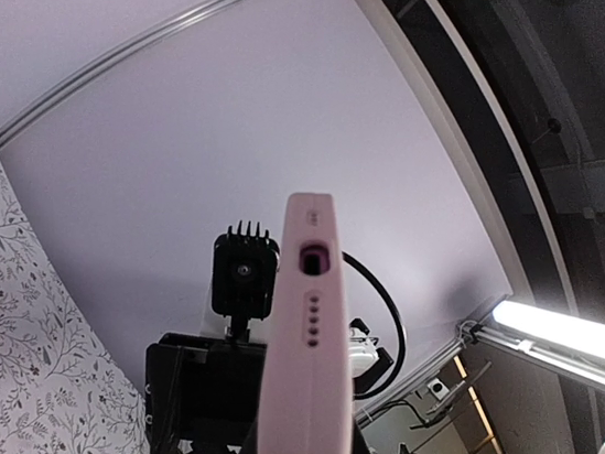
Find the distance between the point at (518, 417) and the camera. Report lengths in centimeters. 357 centimeters.
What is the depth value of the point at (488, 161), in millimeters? 2522 millimeters.
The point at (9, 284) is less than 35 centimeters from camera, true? No.
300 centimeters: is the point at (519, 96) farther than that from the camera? No.
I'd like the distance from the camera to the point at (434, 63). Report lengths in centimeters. 244 centimeters.
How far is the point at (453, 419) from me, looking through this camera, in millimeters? 4271 millimeters.
